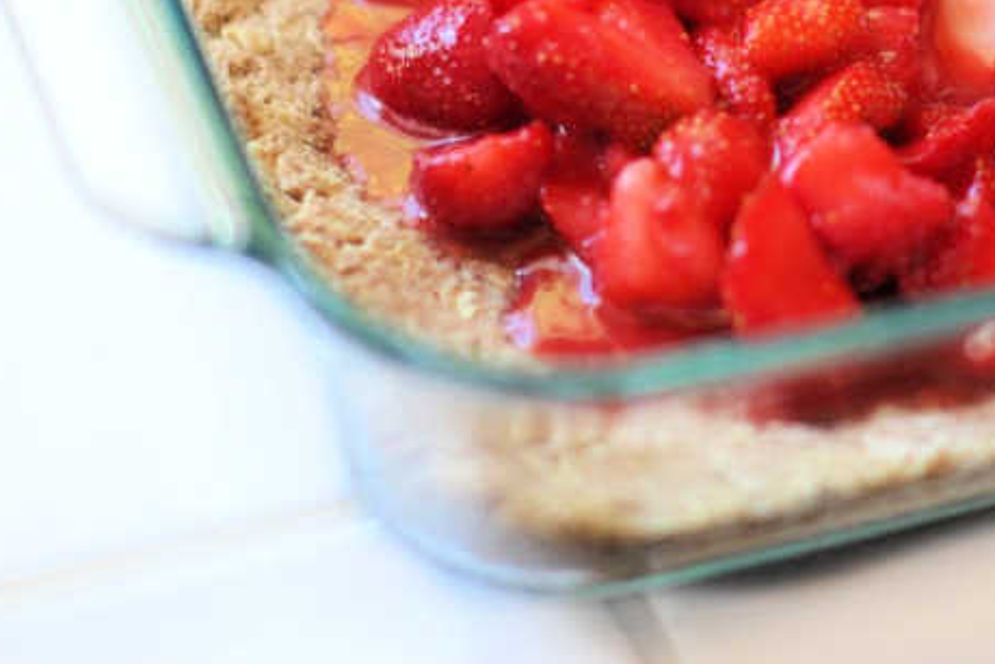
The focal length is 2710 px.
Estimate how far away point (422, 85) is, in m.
0.40
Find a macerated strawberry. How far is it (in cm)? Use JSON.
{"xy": [600, 63], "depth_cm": 37.6}
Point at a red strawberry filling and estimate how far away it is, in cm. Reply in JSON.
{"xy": [818, 50], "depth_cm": 39.0}
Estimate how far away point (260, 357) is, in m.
0.39
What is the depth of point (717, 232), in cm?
36.0
